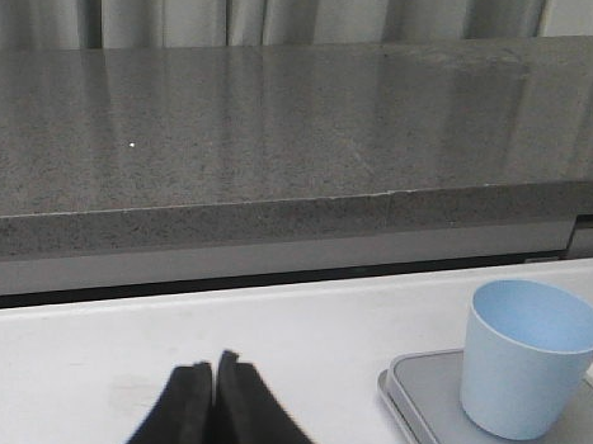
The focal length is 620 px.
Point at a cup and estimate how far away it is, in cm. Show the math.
Pixel: (514, 377)
Opposite edges: (484, 427), (554, 287)
Apparent size = sqrt((554 - 484)^2 + (427 - 287)^2) = 157 px
Actual size ≈ 10.0 cm
Distance = focal length * actual size / apparent size = 620 * 10.0 / 157 = 39.5 cm
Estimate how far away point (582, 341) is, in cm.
37.9
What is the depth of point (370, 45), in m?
1.11
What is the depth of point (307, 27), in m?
1.14
